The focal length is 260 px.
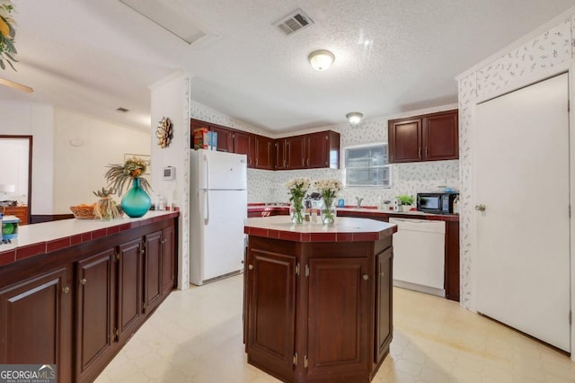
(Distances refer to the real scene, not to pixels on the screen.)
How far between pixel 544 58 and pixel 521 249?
5.20 ft

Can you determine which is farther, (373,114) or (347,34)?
(373,114)

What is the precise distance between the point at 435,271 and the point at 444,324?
29.8 inches

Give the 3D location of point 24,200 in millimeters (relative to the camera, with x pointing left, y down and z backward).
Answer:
(6324, 227, -6227)

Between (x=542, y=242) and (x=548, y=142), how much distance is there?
808 millimetres

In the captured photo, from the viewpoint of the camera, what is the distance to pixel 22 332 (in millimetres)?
1161

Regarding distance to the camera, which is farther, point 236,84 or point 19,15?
point 236,84

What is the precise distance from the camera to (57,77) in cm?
351

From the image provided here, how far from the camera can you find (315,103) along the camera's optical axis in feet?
12.4

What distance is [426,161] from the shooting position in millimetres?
3531

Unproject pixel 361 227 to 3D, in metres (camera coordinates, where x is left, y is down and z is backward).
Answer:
(-0.50, 0.25, -1.75)

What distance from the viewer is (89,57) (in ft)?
9.25

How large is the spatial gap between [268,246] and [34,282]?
45.7 inches

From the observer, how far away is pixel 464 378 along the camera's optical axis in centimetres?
168

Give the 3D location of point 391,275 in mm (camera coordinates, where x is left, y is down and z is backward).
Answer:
(-759, 614, -1892)

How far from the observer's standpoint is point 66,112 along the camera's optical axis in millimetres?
5176

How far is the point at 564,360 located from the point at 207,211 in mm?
3476

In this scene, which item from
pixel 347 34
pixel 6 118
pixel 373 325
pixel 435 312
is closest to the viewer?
pixel 373 325

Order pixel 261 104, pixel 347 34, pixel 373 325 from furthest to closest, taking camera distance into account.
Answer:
pixel 261 104 > pixel 347 34 > pixel 373 325

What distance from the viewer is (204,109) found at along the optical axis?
4.13 m

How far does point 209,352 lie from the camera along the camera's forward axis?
1931 mm

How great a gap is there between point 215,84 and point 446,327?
3629 mm

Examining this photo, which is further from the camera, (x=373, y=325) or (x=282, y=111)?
(x=282, y=111)
